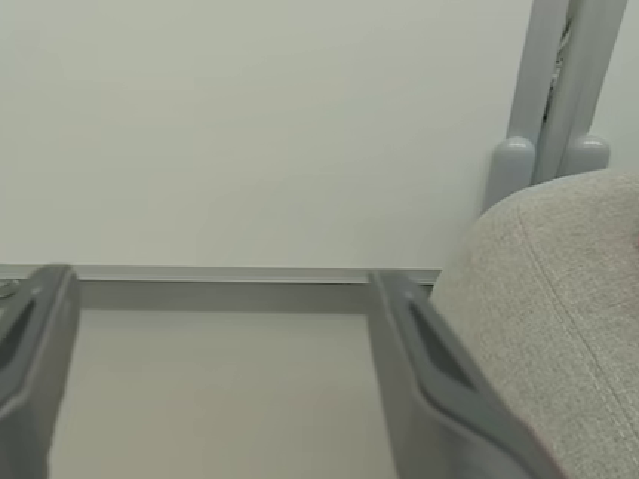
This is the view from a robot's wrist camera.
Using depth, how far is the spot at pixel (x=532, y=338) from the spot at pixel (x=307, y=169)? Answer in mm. 380 mm
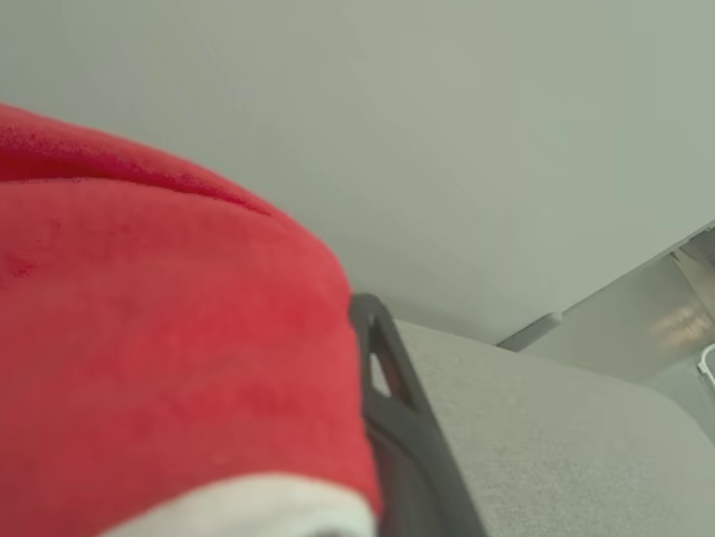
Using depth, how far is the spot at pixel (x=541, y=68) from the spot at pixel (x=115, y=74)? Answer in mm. 367 mm
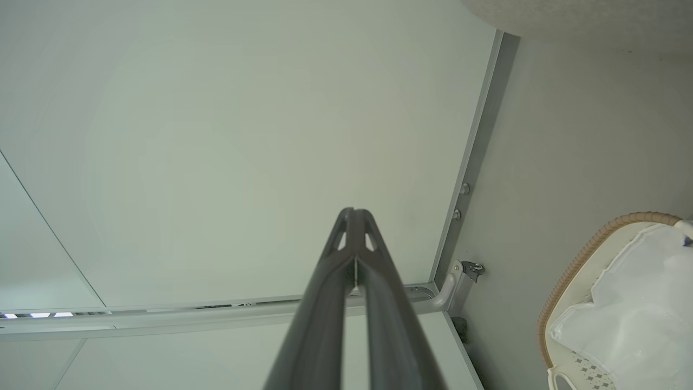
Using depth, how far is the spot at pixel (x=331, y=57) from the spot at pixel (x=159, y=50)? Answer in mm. 350 mm
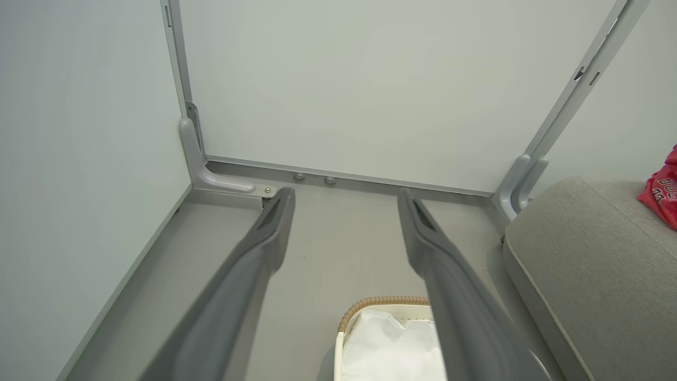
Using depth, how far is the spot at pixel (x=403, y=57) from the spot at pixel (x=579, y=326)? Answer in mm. 615 mm
